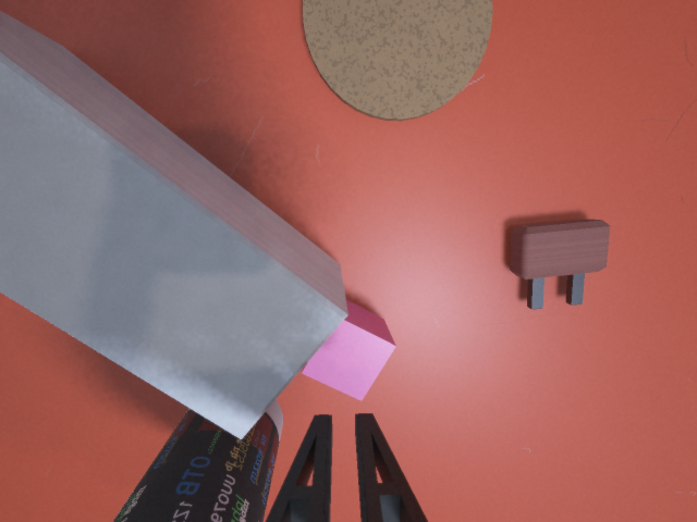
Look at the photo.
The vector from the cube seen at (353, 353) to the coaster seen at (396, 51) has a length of 5.5 in.
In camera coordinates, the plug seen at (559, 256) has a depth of 5.9 in.
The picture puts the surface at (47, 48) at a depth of 4.2 in.
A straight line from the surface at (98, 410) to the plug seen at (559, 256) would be 10.3 in long.
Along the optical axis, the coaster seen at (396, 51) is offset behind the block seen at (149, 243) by 2.2 in.
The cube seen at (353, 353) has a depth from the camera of 5.4 in.
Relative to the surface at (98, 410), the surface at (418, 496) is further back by 1.0 in.
